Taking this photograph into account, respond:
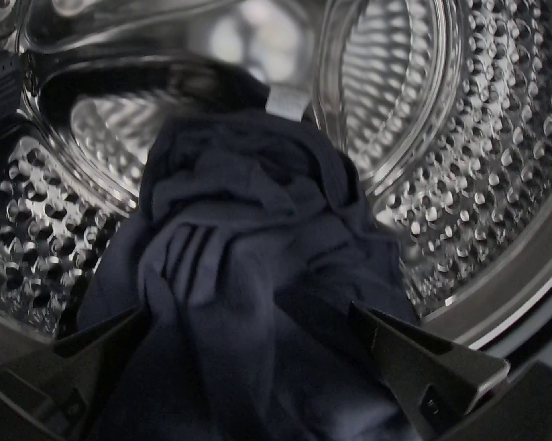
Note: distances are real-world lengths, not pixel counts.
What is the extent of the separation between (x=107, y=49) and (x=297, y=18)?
0.538 ft

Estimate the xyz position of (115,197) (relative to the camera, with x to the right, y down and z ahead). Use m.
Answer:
(-0.199, -0.027, 0.210)

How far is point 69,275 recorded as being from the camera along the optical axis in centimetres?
13.4

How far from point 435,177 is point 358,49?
16.8 cm

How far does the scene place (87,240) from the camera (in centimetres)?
16.4

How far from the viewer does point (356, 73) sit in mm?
167

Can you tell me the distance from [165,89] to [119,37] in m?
0.064

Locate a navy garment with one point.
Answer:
[248,242]

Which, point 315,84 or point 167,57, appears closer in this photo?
point 167,57

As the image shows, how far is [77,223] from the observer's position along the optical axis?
0.524 feet

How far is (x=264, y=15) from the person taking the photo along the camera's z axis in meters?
0.113

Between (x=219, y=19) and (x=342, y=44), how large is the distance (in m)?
0.105

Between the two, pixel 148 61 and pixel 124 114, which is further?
pixel 124 114

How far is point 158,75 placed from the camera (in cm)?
13.7

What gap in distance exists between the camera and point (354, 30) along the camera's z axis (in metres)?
0.134

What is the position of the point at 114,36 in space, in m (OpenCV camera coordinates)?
(-0.129, -0.153, 0.098)

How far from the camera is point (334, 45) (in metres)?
0.138

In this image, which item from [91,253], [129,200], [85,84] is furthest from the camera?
[129,200]
